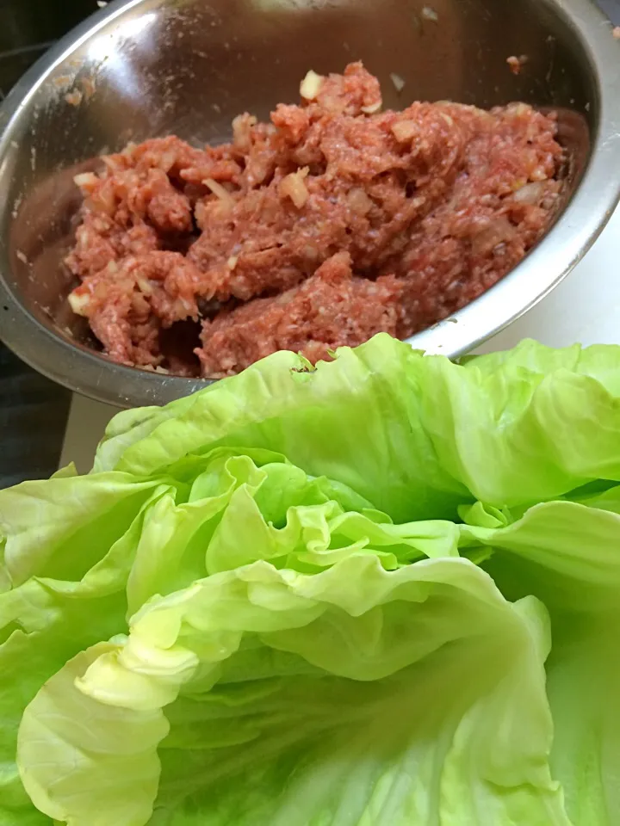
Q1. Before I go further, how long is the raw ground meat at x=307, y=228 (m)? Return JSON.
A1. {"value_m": 0.180}

